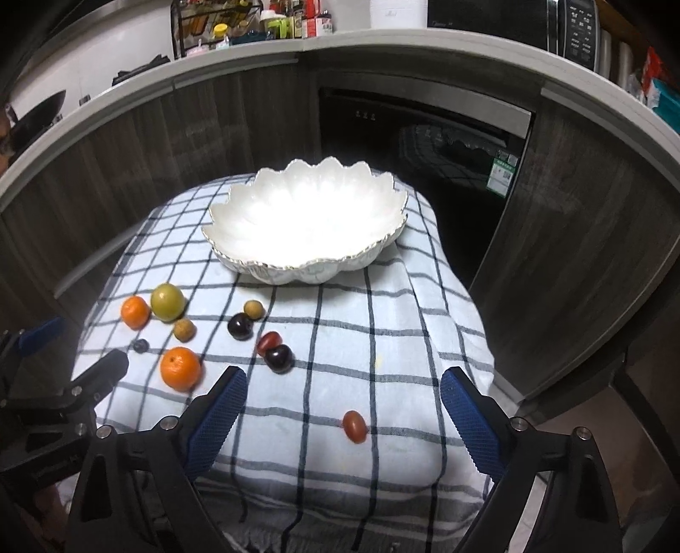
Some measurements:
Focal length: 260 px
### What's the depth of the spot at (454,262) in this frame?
59.9 centimeters

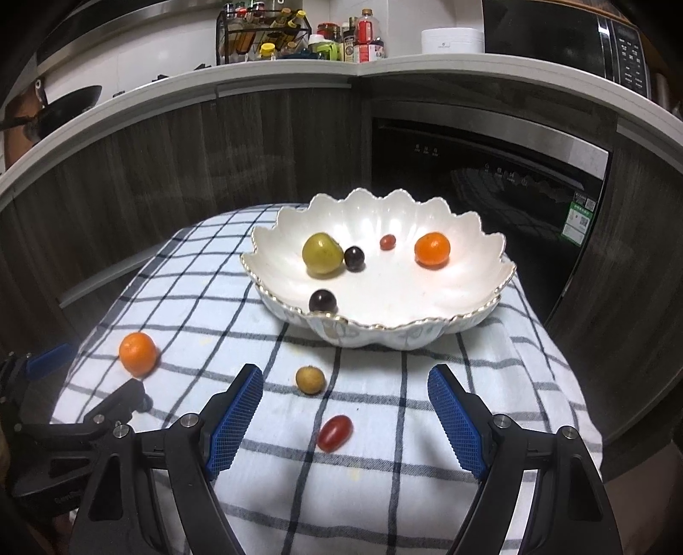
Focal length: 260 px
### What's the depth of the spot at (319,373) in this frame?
19.7 centimeters

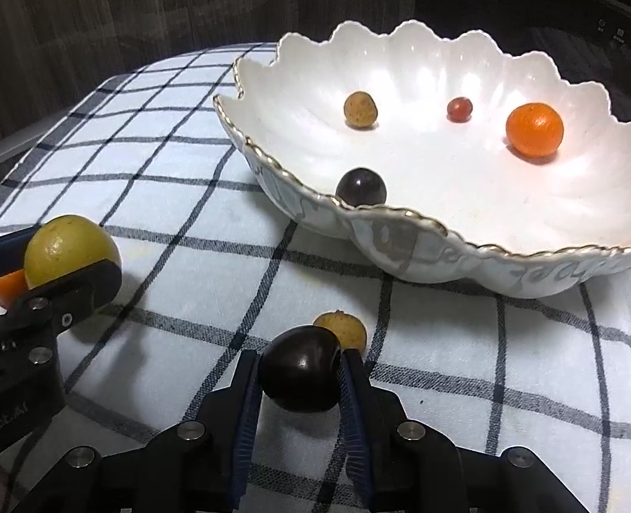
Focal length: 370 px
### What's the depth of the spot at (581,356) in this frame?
14.5 centimeters

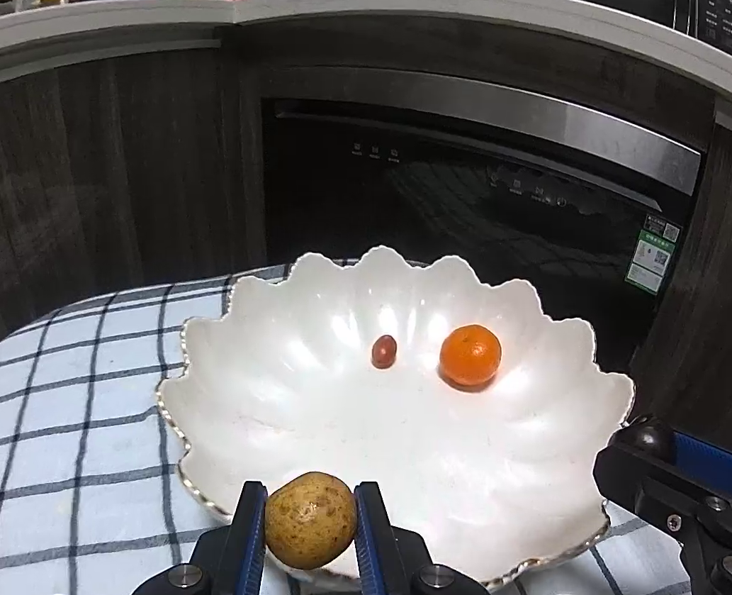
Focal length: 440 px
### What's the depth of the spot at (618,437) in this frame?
12.3 centimeters

